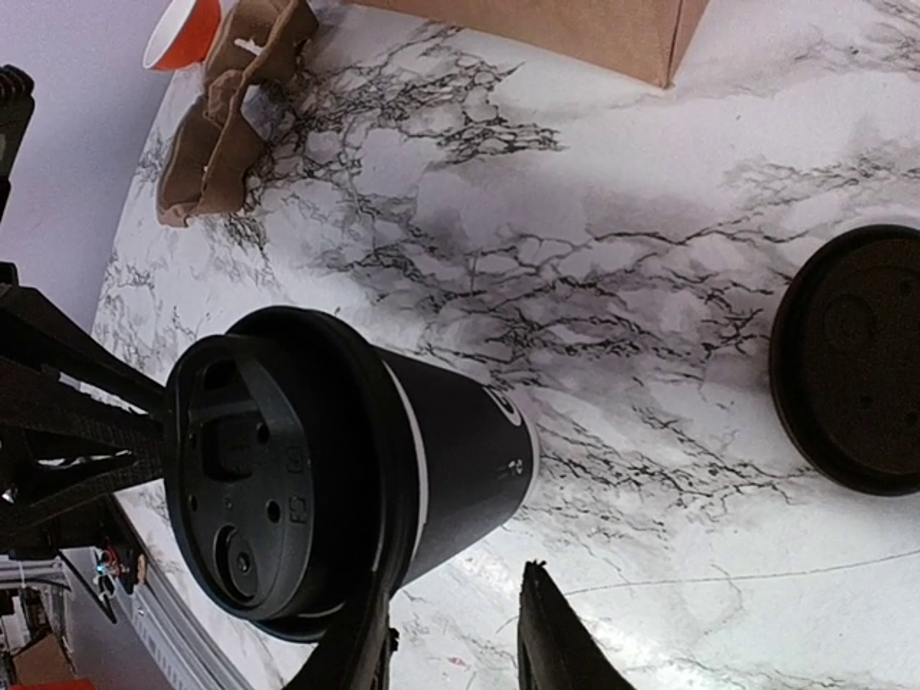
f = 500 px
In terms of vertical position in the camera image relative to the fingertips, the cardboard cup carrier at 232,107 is further up.
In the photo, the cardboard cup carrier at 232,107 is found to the left of the gripper.
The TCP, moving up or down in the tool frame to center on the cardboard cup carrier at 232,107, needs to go 10.4 cm up.
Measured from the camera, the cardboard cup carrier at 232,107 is 29.4 cm away.
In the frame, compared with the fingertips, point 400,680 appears lower.
